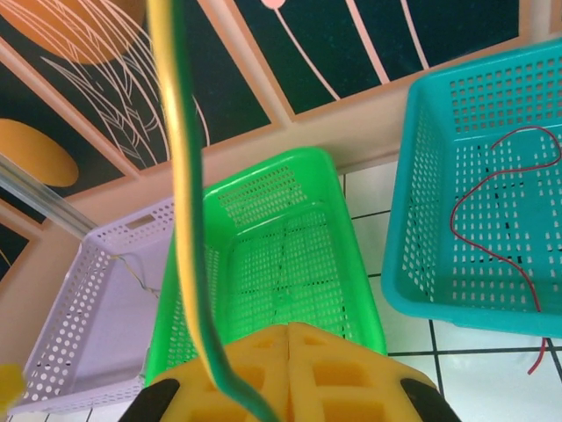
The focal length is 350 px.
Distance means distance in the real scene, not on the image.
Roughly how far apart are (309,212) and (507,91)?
1.030ft

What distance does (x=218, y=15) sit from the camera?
17.74 inches

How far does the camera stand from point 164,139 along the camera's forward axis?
0.63 m

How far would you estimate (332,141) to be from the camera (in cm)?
58.4

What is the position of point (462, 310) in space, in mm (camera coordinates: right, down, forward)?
(142, 75, 270)

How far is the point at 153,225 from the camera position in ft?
2.24

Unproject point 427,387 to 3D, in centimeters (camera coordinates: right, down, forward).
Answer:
(2.6, 3.0, 6.1)

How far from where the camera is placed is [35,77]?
55.9cm

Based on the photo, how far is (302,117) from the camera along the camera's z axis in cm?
55.6

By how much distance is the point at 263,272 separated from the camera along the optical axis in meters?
0.53

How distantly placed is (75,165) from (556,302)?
81.3 centimetres

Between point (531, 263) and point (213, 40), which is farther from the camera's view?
point (213, 40)

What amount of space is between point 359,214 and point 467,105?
21.0cm

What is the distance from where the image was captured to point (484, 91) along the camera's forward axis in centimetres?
45.3

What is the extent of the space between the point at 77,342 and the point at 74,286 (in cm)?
10.1

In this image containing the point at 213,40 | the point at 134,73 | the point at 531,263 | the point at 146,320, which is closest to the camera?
the point at 531,263

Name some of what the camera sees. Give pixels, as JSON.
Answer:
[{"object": "yellow-green cable", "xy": [186, 175]}]

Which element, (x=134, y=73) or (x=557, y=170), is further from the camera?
(x=134, y=73)
